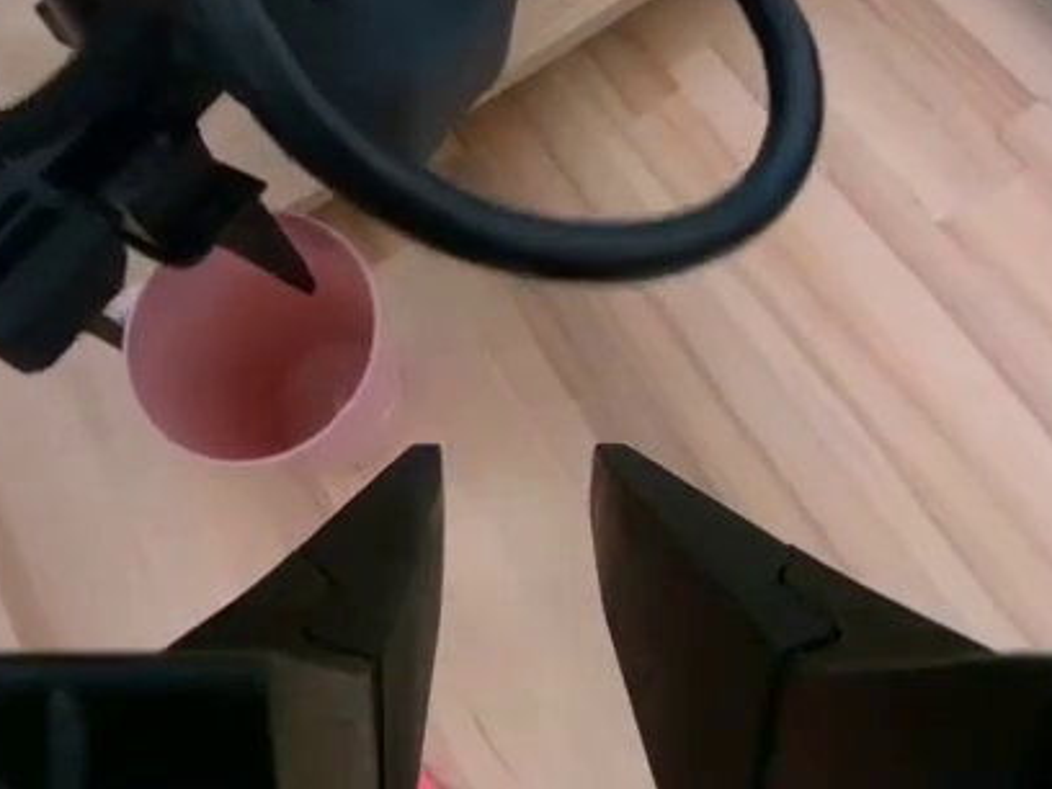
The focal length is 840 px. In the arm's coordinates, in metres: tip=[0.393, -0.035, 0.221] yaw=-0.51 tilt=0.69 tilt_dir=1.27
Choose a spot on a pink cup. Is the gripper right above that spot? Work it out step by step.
Pink cup: at (264, 377)
Going straight down, the gripper lands at: (580, 566)
Offset right in the picture: about -0.121 m
Offset up in the picture: about 0.071 m
Picture right, in the arm's axes = (cos(yaw), sin(yaw)) = (cos(-0.51), sin(-0.51)) = (0.873, -0.488)
Picture up, in the arm's axes = (-sin(yaw), cos(yaw)) = (0.488, 0.873)
Move = offset right * picture right + offset up * picture up = -0.121 * (0.873, -0.488) + 0.071 * (0.488, 0.873) = (-0.071, 0.121) m
New position = tip + move = (0.393, -0.035) + (-0.071, 0.121) = (0.322, 0.086) m
Distance to move = sqrt((-0.071)^2 + 0.121^2) = 0.140 m
Lined up (within 0.02 m)? 0.140 >= 0.02, so no
